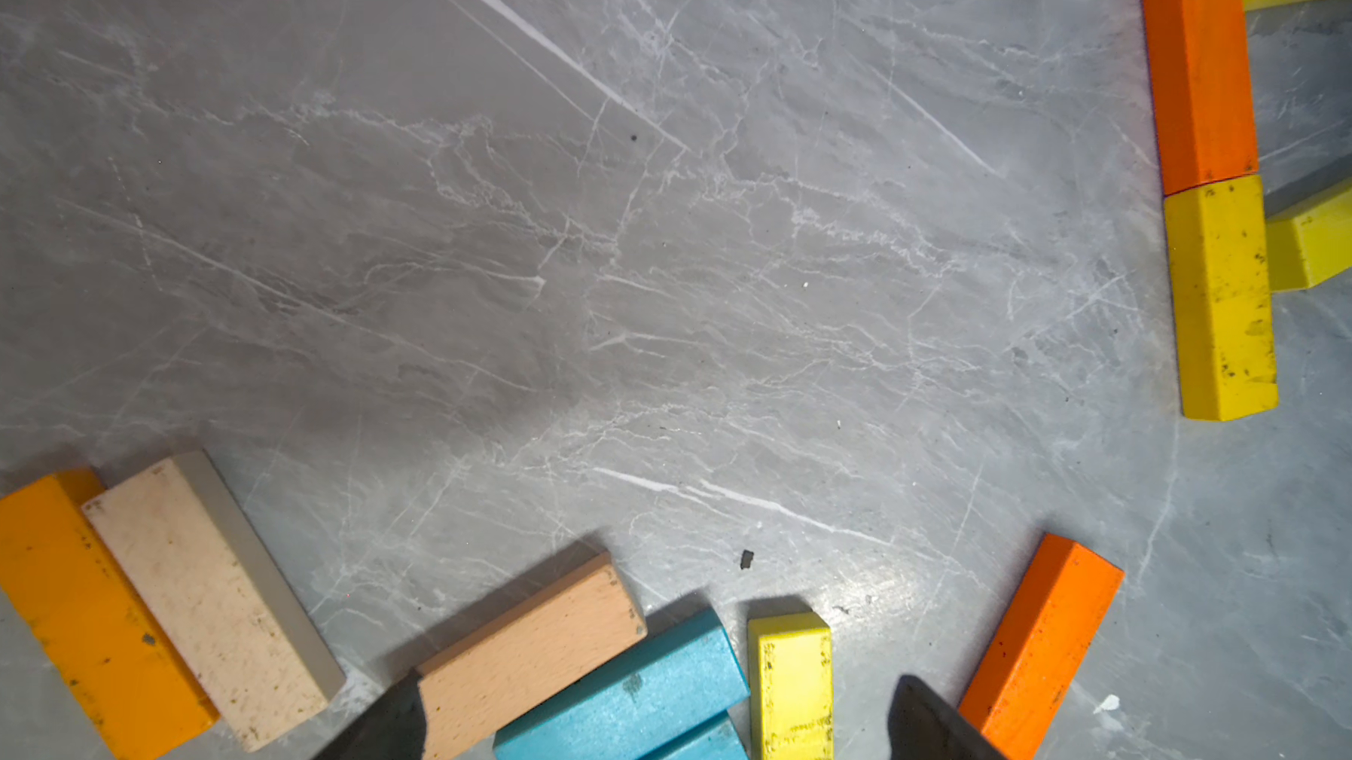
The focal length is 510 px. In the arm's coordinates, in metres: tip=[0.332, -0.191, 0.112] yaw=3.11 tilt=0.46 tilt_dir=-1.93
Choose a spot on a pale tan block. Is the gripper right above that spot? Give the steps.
Pale tan block: at (212, 598)
Going straight down, the gripper lands at: (622, 552)
Error right in the image ≈ -0.129 m
Error up in the image ≈ -0.004 m
Image right, in the arm's axes = (cos(yaw), sin(yaw)) = (cos(3.11), sin(3.11)) = (-1.000, 0.032)
Image up, in the arm's axes = (-sin(yaw), cos(yaw)) = (-0.032, -1.000)
Move = error right × image right + error up × image up = -0.129 × (-1.000, 0.032) + (-0.004) × (-0.032, -1.000) = (0.129, 0.000) m
Goal = tip + move = (0.332, -0.191) + (0.129, 0.000) = (0.461, -0.191) m
Length of the move = √(0.129² + 0.000²) = 0.129 m
Lined up (within 0.02 m)? 0.129 ≥ 0.02, so no
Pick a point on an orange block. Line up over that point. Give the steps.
Orange block: at (86, 615)
Going straight down, the gripper lands at: (622, 552)
Error right in the image ≈ -0.164 m
Error up in the image ≈ -0.007 m
Image right, in the arm's axes = (cos(yaw), sin(yaw)) = (cos(3.11), sin(3.11)) = (-1.000, 0.032)
Image up, in the arm's axes = (-sin(yaw), cos(yaw)) = (-0.032, -1.000)
Move = error right × image right + error up × image up = -0.164 × (-1.000, 0.032) + (-0.007) × (-0.032, -1.000) = (0.164, 0.002) m
Goal = tip + move = (0.332, -0.191) + (0.164, 0.002) = (0.496, -0.189) m
Length of the move = √(0.164² + 0.002²) = 0.164 m
Already lined up (within 0.02 m)? 0.164 ≥ 0.02, so no
